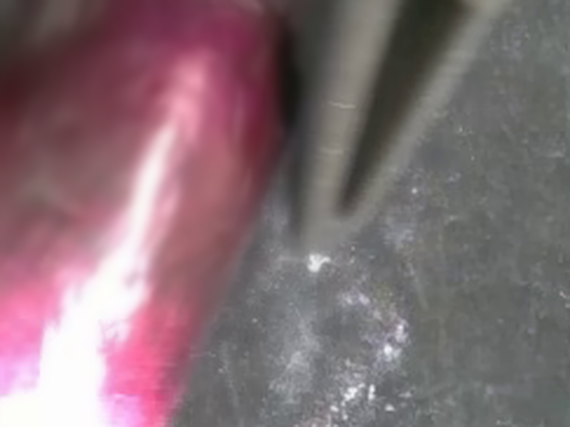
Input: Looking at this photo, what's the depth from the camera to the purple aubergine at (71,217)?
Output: 94mm
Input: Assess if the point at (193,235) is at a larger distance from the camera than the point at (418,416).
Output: No
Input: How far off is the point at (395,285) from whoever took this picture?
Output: 140mm
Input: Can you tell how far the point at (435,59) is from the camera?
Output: 87mm
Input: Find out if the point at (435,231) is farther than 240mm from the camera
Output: No
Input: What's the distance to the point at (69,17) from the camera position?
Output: 99mm
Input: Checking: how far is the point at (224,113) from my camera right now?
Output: 98mm
